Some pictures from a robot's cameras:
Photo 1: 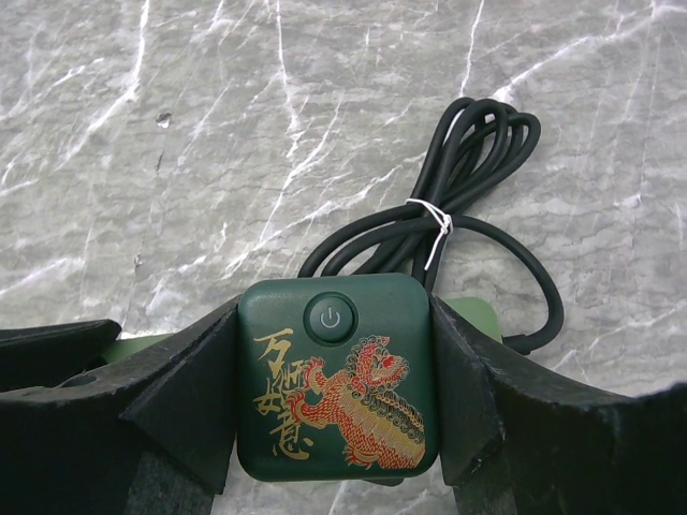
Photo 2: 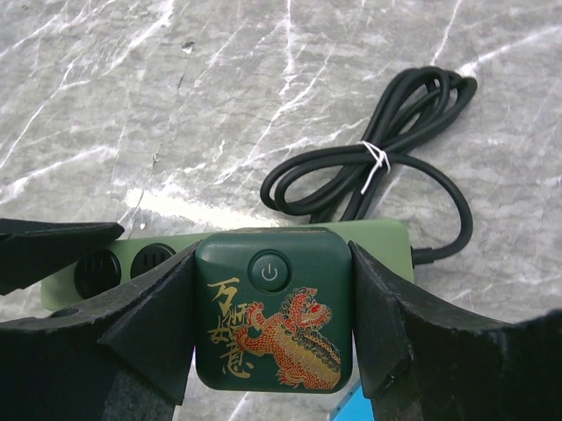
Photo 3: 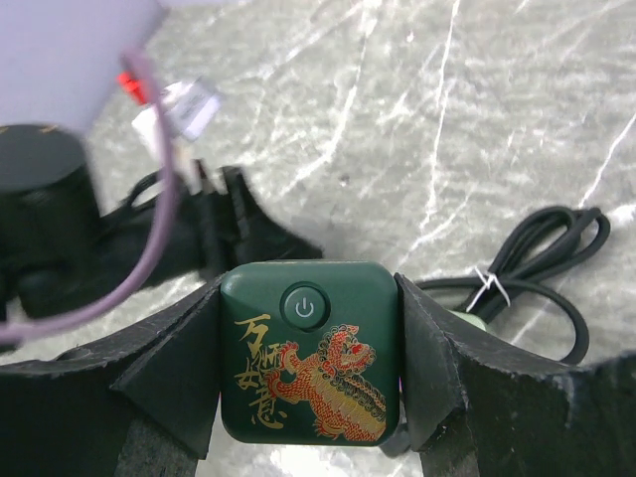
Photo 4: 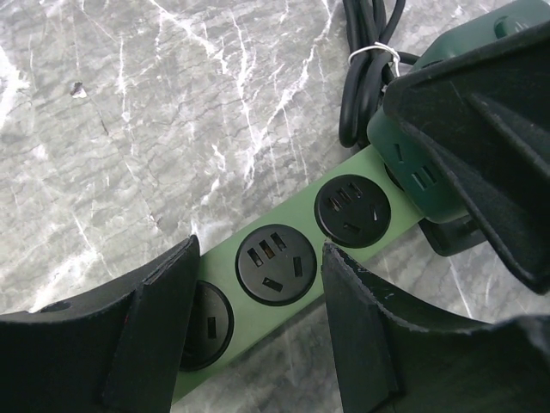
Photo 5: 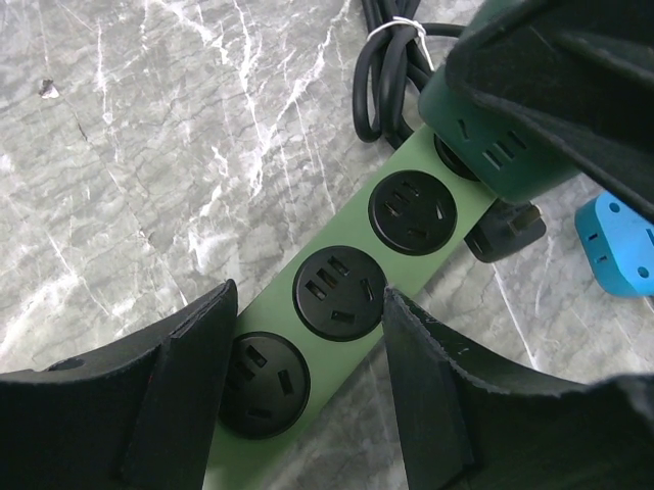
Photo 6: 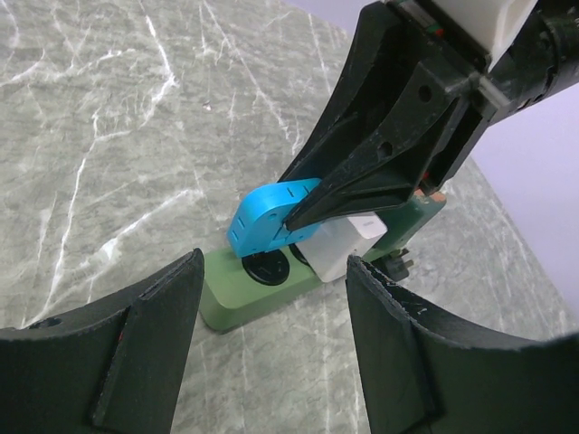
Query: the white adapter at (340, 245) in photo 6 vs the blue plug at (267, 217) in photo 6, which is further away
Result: The white adapter
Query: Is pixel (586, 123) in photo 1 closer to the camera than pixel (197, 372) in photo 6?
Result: No
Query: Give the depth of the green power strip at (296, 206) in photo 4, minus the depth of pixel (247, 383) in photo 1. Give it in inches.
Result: 1.8 in
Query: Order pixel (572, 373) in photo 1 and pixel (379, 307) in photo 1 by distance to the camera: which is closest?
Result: Pixel (379, 307) in photo 1
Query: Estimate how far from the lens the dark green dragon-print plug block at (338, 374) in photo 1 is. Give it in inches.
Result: 4.4 in
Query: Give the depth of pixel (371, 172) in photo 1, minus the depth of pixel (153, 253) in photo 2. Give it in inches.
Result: 1.8 in
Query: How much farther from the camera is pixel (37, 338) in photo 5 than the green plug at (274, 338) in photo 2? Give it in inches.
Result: 2.2 in
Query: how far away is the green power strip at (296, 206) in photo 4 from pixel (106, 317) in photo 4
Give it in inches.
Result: 4.1 in
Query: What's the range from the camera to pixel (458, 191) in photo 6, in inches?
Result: 23.7 in
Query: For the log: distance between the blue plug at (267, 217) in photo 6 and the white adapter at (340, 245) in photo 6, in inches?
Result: 2.4 in
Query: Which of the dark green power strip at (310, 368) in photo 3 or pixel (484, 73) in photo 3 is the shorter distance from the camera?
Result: The dark green power strip at (310, 368) in photo 3
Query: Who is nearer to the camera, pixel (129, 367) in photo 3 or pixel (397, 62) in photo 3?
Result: Pixel (129, 367) in photo 3
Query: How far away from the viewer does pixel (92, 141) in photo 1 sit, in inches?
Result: 11.6 in
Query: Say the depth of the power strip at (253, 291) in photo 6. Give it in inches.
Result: 9.4 in
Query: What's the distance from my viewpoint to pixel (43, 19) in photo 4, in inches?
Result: 9.3 in
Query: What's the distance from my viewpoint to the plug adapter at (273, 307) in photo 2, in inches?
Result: 4.6 in
